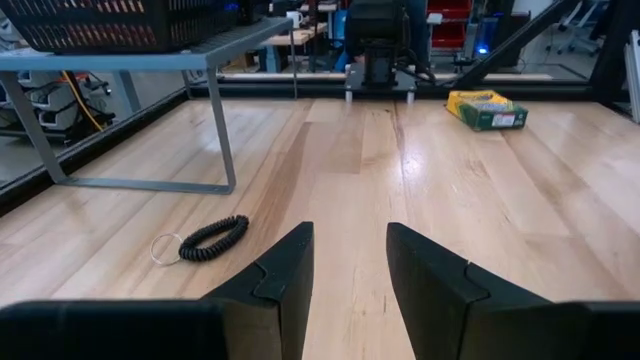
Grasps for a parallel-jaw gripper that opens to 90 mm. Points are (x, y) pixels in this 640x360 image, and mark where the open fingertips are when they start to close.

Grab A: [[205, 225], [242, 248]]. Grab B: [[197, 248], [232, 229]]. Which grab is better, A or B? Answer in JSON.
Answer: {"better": "A", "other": "too_narrow"}

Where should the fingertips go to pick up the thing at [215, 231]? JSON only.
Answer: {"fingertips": [[168, 268], [258, 217]]}

